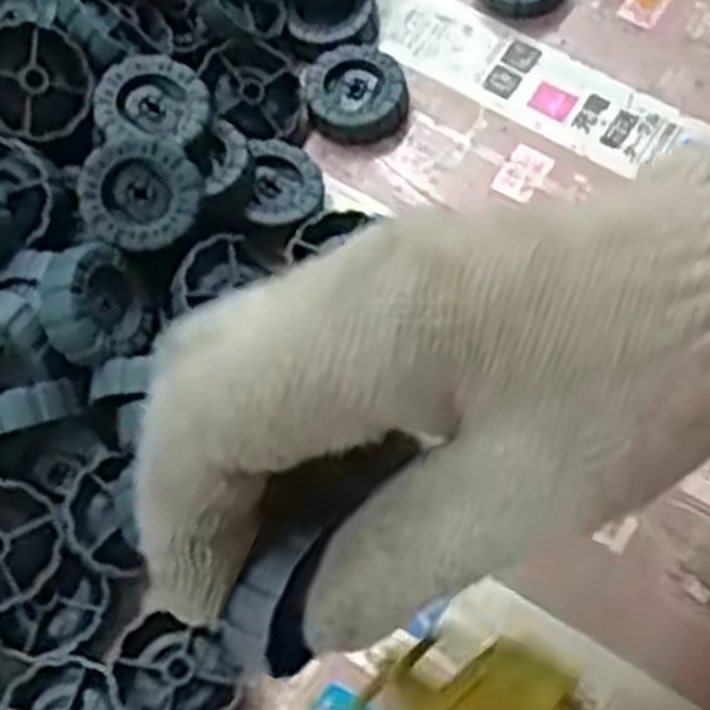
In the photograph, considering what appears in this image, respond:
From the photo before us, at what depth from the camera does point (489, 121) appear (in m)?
0.42

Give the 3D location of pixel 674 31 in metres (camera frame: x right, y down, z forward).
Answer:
(0.128, -0.130, 0.428)

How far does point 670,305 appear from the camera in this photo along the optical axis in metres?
0.22

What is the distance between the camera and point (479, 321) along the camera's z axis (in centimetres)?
21.9

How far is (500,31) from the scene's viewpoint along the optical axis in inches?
17.37

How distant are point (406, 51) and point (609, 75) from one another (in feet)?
0.27

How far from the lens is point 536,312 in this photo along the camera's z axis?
0.22 m

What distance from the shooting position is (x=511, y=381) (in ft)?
0.72

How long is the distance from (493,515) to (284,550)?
50 millimetres

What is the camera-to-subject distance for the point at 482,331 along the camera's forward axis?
0.719ft

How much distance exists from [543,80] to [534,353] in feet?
0.79

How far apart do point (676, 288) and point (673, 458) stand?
3.5 cm

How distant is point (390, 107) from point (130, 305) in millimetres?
122

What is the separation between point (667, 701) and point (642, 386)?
16.2cm

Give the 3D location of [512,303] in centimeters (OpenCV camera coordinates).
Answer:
(3.2, -1.0, 21.9)

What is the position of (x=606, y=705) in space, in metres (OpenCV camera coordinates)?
(0.079, 0.110, 0.343)

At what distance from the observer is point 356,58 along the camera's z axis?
432 millimetres

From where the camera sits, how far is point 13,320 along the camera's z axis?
366mm
